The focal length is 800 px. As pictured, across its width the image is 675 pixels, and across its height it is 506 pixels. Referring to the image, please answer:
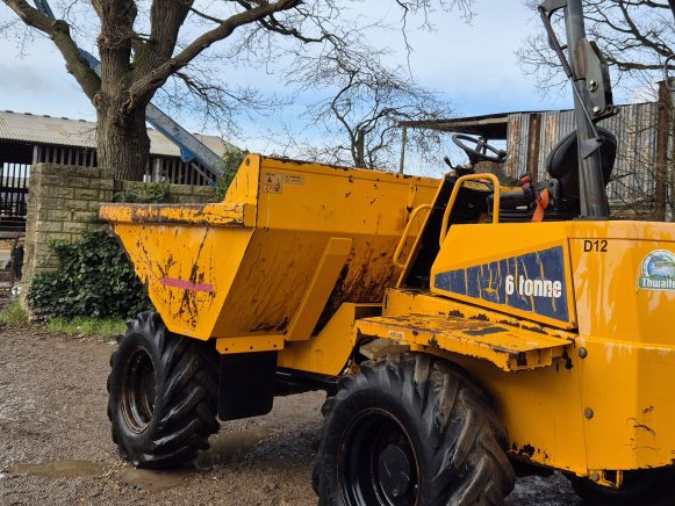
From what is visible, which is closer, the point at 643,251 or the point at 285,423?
the point at 643,251

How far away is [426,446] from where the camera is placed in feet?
11.2

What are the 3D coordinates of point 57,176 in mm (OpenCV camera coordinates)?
(-3879, -1079, 11797)

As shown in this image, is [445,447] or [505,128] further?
[505,128]

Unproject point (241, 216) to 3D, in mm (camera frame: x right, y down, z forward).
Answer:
(-513, -201, 4450)

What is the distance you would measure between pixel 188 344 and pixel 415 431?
7.75 ft

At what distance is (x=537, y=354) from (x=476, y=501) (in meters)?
0.65

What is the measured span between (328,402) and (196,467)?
1.98 metres

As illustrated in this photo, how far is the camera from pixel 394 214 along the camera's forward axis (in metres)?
4.76

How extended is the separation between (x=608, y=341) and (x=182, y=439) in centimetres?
319

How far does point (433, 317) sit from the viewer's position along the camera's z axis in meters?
3.97

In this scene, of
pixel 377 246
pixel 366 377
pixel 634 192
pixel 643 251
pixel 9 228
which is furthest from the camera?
pixel 9 228

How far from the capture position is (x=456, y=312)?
392 cm

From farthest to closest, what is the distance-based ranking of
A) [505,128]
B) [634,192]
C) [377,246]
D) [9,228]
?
[9,228] > [505,128] > [634,192] > [377,246]

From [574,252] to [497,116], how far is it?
17108mm

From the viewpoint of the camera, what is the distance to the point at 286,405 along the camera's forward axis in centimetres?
780

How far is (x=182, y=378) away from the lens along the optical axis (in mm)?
5359

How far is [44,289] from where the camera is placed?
11.7 m

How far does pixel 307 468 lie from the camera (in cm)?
572

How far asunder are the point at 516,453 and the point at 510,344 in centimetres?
64

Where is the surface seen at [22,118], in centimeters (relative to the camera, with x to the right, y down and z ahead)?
(-1322, -574, 3583)

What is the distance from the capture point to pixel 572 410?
128 inches

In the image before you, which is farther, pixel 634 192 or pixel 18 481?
pixel 634 192
